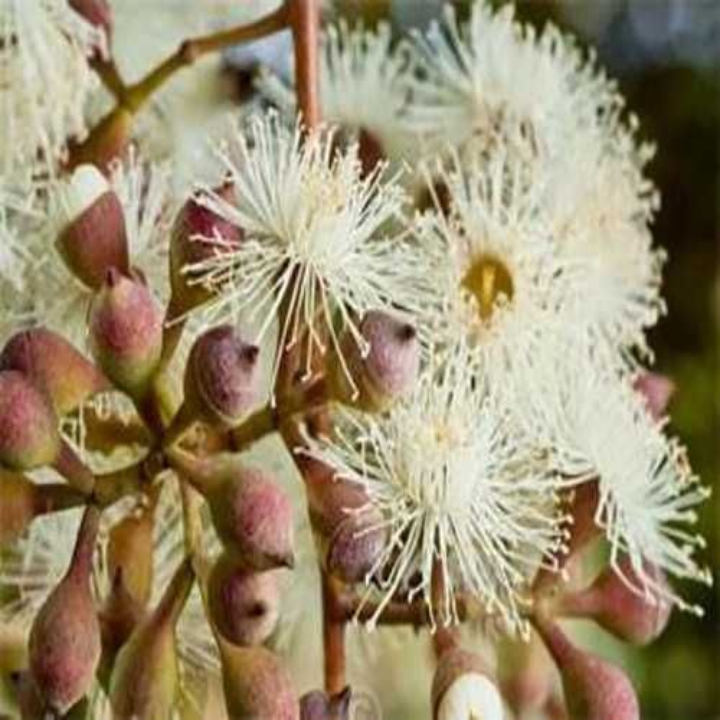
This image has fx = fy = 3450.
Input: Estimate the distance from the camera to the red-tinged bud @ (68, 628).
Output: 28.2 centimeters
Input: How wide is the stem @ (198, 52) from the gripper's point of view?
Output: 0.2 centimeters
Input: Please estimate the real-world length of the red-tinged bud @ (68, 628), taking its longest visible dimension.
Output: 1.7 centimeters
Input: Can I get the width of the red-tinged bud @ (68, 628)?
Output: 0.6 centimeters
